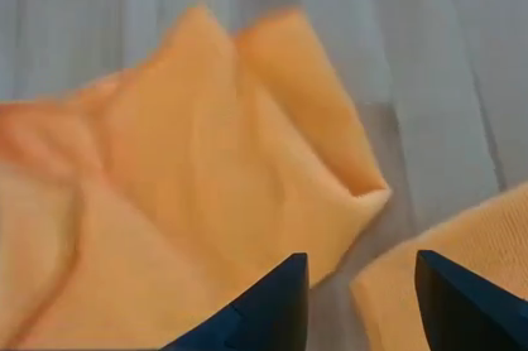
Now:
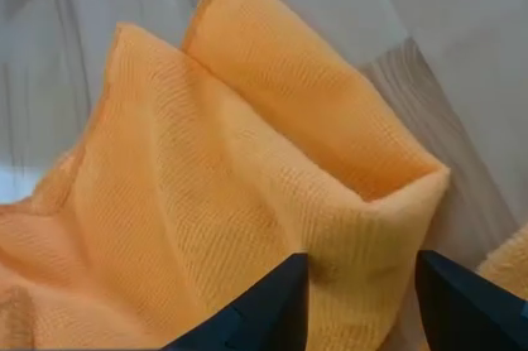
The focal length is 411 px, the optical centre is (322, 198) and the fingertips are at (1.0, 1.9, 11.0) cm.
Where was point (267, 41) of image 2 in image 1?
[303, 67]
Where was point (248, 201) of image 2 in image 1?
[265, 172]
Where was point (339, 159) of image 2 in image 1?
[331, 163]
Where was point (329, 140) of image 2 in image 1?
[328, 148]
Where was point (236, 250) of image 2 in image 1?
[249, 198]
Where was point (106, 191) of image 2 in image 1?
[147, 121]
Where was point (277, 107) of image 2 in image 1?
[296, 112]
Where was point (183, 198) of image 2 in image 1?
[214, 150]
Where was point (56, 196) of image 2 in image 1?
[89, 107]
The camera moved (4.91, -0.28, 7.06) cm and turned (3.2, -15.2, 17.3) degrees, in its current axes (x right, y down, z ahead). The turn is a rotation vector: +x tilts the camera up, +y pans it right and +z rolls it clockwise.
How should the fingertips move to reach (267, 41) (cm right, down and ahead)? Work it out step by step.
In image 1: (303, 67)
Lens distortion: small
With the camera's turn undone = (303, 67) rotated by (-3.2, 15.2, -17.3) degrees = (376, 85)
Shift in x = 376 - 267 = 109 px
Pixels from centre = 376 - 322 = 54 px
Depth = (focal length * move right - pixels from centre * move ahead) / shift = (411 * 4.91 - 54 * 7.06) / 109 = (2018.01 - 381.24) / 109 = 1636.77 / 109 = 15.0 cm
Right of the camera = (x - centre x) * depth / focal length = (267 - 322) * 15.0 / 411 = -2.0 cm
Down from the camera = (y - centre y) * depth / focal length = (41 - 198) * 15.0 / 411 = -5.7 cm
From the fingertips = (right, down, depth) - fingertips = (-2.0, -5.7, 15.0) - (1.0, 1.9, 11.0) = (-3.0, -7.6, 4.0) cm
Between the fingers? no
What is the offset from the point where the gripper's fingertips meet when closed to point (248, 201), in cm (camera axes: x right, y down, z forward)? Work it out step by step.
In image 1: (265, 172)
Lens distortion: small
With the camera's turn undone = (265, 172) rotated by (-3.2, 15.2, -17.3) degrees = (371, 196)
Shift in x = 371 - 248 = 123 px
Pixels from centre = 371 - 322 = 49 px
Depth = (focal length * move right - pixels from centre * move ahead) / shift = (411 * 4.91 - 49 * 7.06) / 123 = (2018.01 - 345.94) / 123 = 1672.07 / 123 = 13.6 cm
Right of the camera = (x - centre x) * depth / focal length = (248 - 322) * 13.6 / 411 = -2.4 cm
Down from the camera = (y - centre y) * depth / focal length = (201 - 198) * 13.6 / 411 = 0.1 cm
From the fingertips = (right, down, depth) - fingertips = (-2.4, 0.1, 13.6) - (1.0, 1.9, 11.0) = (-3.4, -1.8, 2.6) cm
Between the fingers? no
